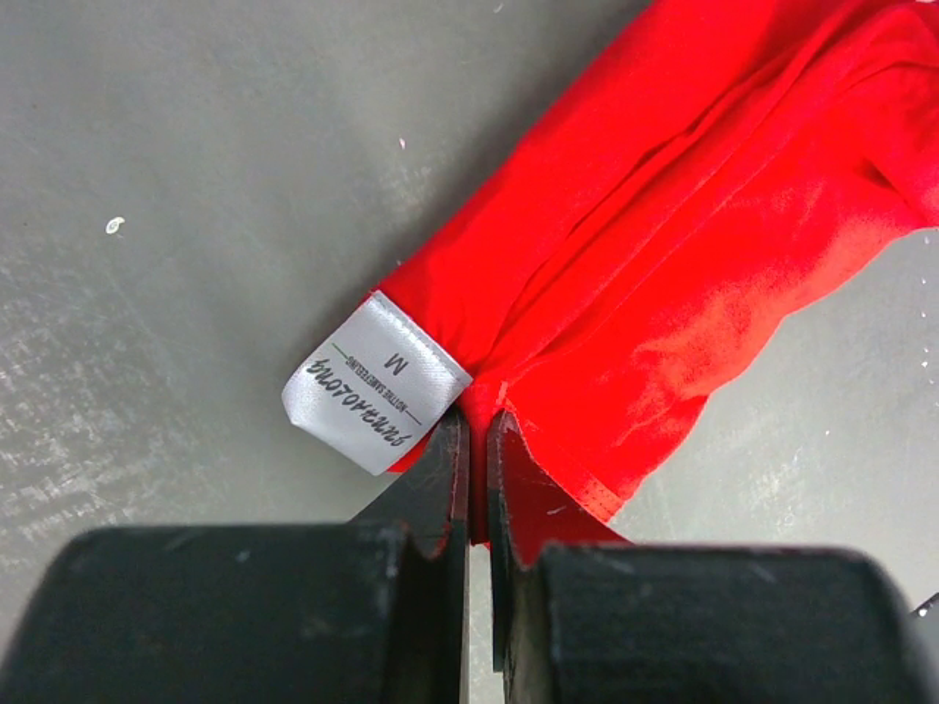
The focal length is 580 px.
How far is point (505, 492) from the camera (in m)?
0.09
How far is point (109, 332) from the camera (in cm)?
12.1
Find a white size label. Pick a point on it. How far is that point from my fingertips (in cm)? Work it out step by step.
Where the fingertips would meet: at (480, 426), depth ~ 14.9 cm
White size label: at (373, 389), depth ~ 13.1 cm
Ahead = object depth - fingertip depth = 13.1 - 14.9 = -1.8 cm
Right of the fingertips ~ -2.5 cm
Down from the fingertips ~ -1.1 cm
Distance = sqrt(ahead**2 + right**2 + down**2) = sqrt((-1.8)**2 + (-2.5)**2 + (-1.1)**2) = 3.3 cm
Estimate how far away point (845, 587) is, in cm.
3.2
